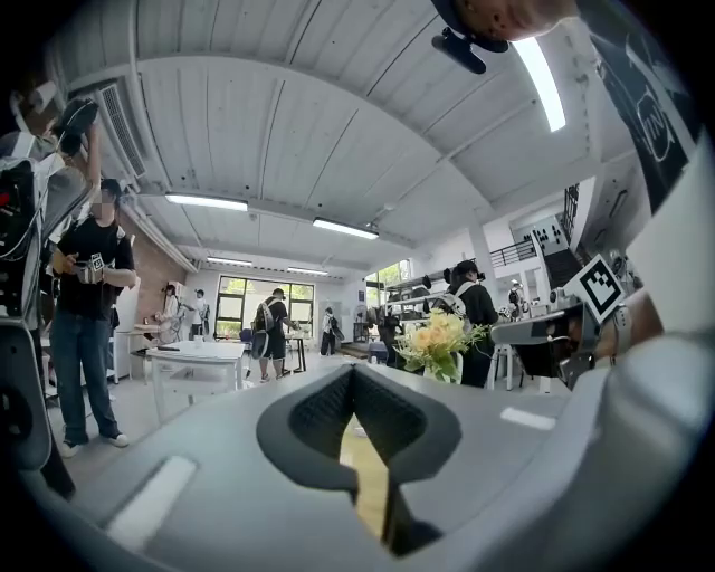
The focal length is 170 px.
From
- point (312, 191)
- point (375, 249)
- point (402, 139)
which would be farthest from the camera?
point (375, 249)

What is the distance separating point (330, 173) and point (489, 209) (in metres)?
2.81

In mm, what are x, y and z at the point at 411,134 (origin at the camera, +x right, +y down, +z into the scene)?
(579, -1496, 1319)

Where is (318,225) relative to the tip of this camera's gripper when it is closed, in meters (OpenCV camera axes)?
(-0.571, -0.982, 2.476)

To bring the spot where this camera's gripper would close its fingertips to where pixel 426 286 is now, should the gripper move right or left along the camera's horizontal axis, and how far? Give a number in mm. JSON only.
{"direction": "right", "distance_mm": 1366}

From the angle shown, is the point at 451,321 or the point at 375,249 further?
the point at 375,249

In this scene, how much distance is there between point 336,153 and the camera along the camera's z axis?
1755mm

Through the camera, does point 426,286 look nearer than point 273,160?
No

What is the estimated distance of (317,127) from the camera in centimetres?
140.4

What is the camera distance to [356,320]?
19.251ft

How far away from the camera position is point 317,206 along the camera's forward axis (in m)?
2.70

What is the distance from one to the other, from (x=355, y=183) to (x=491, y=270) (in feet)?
8.77

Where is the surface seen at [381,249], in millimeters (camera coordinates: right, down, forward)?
(752, -917, 4535)

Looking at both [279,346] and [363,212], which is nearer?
[279,346]

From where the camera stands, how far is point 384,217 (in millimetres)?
3108

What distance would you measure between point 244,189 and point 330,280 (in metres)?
4.04

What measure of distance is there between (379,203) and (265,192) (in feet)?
6.12

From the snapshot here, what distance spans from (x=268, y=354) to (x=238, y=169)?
2766 mm

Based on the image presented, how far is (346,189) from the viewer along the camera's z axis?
7.760 ft

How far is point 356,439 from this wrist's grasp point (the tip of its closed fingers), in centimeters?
40.8

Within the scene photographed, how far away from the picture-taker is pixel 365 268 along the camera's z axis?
5362mm

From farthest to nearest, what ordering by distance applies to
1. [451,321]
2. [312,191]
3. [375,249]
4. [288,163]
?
[375,249] → [312,191] → [288,163] → [451,321]

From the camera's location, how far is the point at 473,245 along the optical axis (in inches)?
108.43

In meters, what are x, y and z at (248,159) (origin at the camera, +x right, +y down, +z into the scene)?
(-1.331, -1.566, 1.632)

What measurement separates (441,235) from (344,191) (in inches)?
92.86

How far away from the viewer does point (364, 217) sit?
3080 mm

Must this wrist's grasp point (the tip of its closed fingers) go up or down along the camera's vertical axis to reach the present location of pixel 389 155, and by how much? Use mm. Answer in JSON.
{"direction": "up", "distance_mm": 1641}
